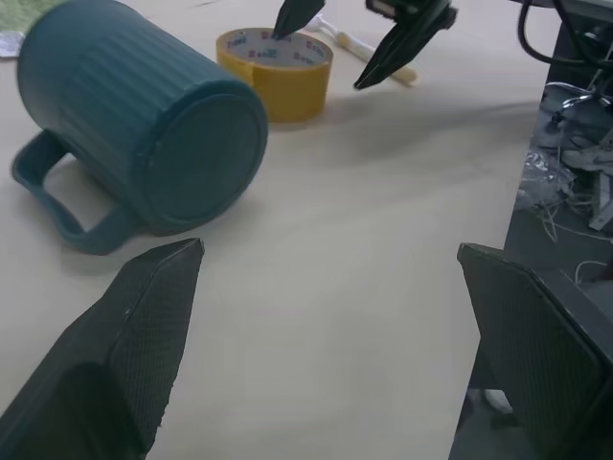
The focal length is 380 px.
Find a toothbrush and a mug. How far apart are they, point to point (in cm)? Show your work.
Toothbrush: at (348, 42), depth ≈ 39.1 cm
Mug: at (169, 129), depth ≈ 14.6 cm
Gap across the image ≈ 18.5 cm
Depth gap = 39.1 − 14.6 = 24.5 cm
Total distance = √(gap across the image² + depth gap²) = √(18.5² + 24.5²) = 30.7 cm
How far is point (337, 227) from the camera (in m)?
0.195
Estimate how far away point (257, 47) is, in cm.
29.6
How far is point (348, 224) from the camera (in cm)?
19.8
